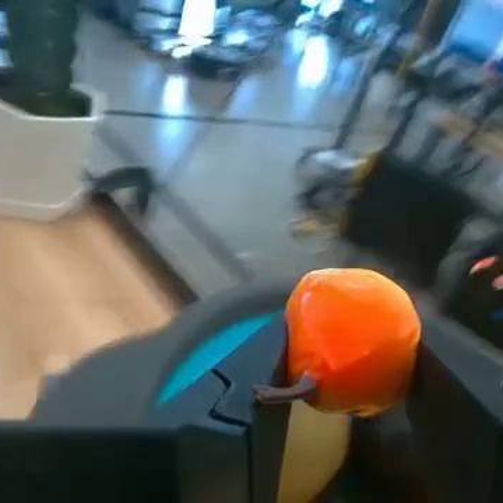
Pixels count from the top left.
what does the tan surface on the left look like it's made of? it looks like it's made of wood.
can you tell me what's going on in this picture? a dark gripper holds a round orange object with a brown stem, with a blurry room with a shiny grey floor and a white planter behind it.
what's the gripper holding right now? a round orange fruit-like object
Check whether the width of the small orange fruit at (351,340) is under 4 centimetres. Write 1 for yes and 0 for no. 1
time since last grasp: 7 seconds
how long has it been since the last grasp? 7 seconds
